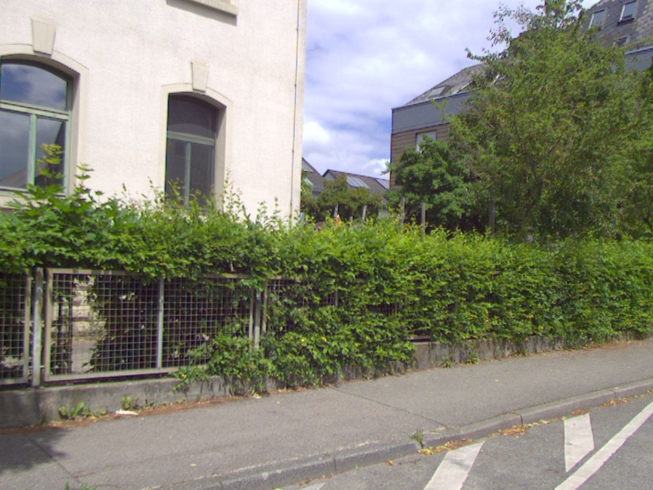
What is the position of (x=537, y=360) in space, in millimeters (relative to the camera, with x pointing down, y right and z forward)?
(1584, 2980, 9402)

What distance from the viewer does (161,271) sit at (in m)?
6.07

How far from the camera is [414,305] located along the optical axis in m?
8.50

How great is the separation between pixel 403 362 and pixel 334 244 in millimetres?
1879

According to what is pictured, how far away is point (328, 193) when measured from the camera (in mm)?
35991

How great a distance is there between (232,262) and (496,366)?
4.04 metres

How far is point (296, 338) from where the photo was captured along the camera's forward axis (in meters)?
7.16

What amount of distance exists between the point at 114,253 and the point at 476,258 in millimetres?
5535

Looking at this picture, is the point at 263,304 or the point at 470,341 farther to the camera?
the point at 470,341

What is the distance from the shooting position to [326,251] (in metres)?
7.54

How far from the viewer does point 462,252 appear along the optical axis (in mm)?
9355

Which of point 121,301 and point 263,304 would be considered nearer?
point 121,301

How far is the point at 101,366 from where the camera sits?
6345mm

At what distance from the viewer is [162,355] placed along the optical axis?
6.65 m

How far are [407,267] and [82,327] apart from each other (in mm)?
4245

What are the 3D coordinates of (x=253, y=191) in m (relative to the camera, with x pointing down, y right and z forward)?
(-0.96, -1.40, 12.06)

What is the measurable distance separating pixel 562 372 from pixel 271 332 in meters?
3.77

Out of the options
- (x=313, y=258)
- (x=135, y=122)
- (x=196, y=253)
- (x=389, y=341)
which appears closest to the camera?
(x=196, y=253)

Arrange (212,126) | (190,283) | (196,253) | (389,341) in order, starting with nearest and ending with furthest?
1. (196,253)
2. (190,283)
3. (389,341)
4. (212,126)

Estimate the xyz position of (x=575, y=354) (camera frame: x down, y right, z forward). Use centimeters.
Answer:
(162, 380, 1017)

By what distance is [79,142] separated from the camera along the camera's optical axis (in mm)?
9860

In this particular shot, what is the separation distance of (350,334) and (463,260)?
7.71 feet
